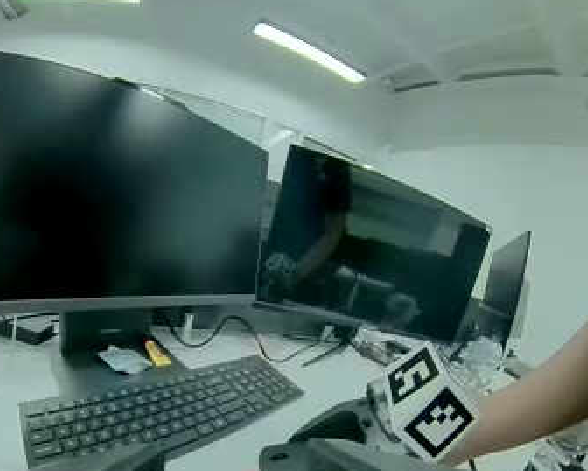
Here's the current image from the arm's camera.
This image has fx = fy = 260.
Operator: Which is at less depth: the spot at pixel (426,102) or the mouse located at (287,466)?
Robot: The mouse located at (287,466).
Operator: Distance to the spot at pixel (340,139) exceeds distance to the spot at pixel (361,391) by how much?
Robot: Around 322.6 cm.
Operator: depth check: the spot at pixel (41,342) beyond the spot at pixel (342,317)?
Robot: No.
